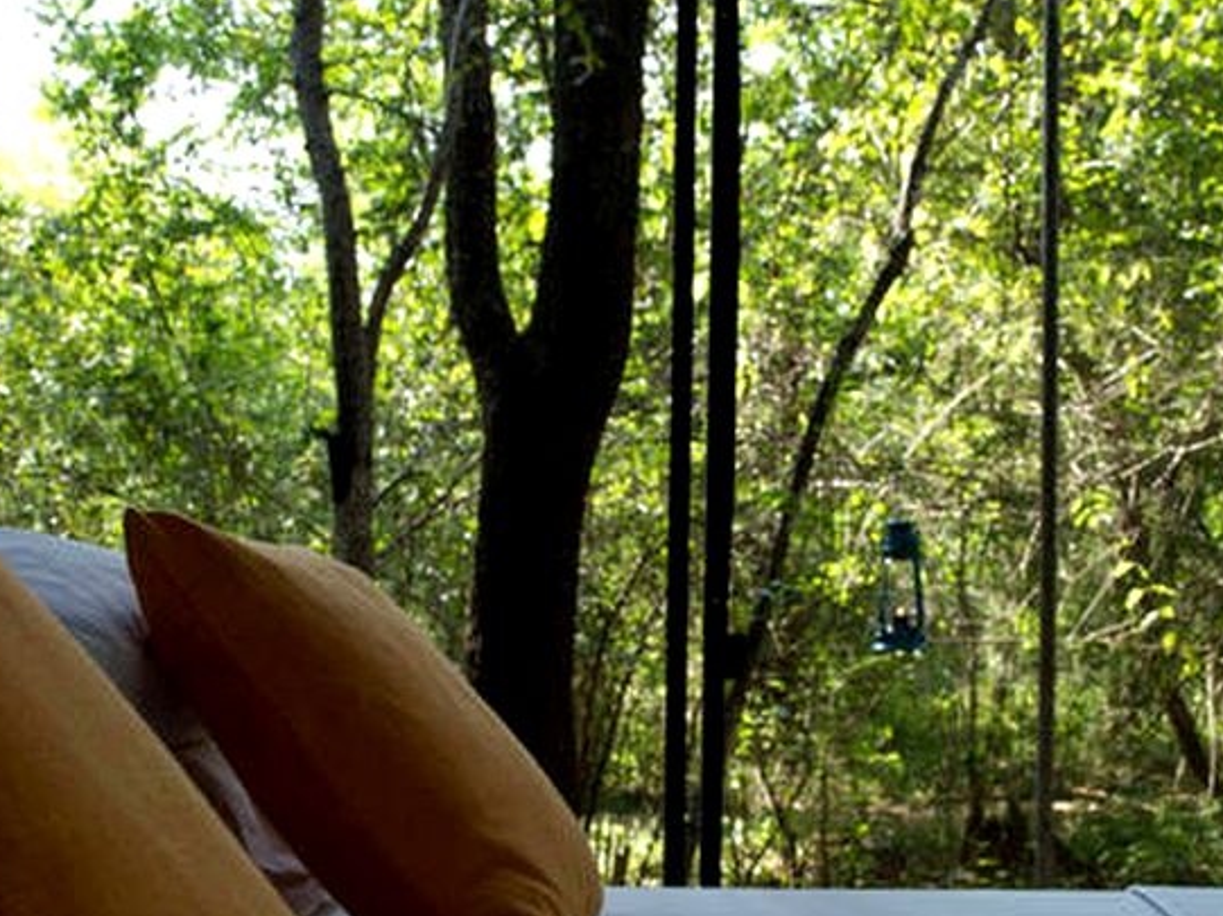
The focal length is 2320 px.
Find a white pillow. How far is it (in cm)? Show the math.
Location: (150, 688)
Opposite edges: (28, 528), (319, 912)
Span in pixels = sqrt((319 - 28)**2 + (912 - 528)**2) = 482 px
True span ~ 29.3 cm
Depth = focal length * true span / span in pixels = 2320 * 29.3 / 482 = 141.0 cm
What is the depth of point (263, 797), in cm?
138.7
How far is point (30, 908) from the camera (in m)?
0.839
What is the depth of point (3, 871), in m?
0.839
